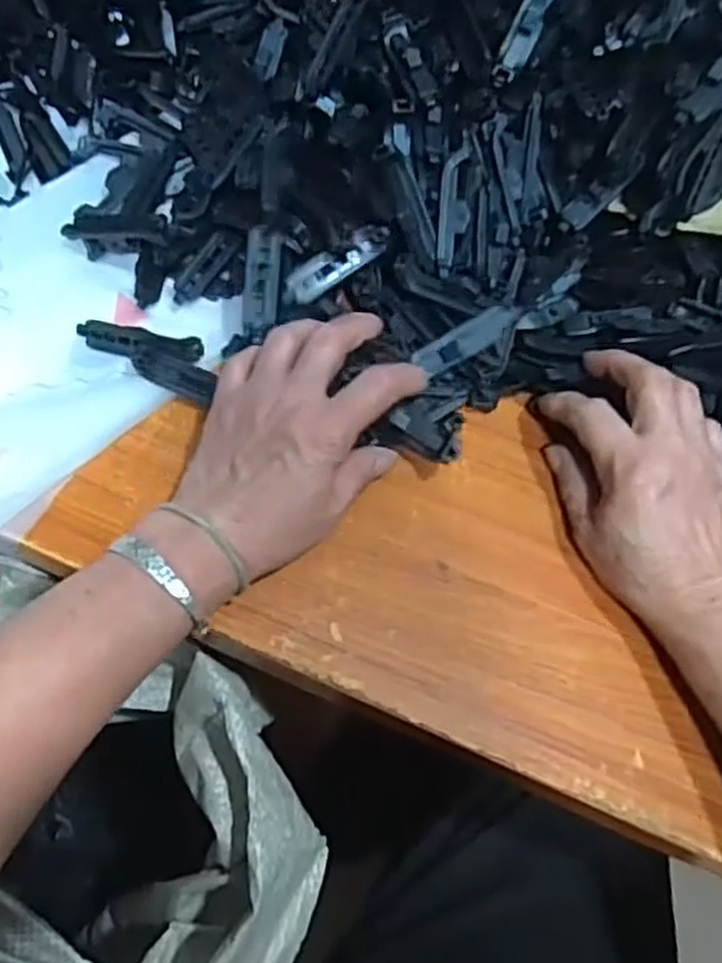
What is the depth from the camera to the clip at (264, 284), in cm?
45.4
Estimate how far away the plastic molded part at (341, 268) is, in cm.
45.0
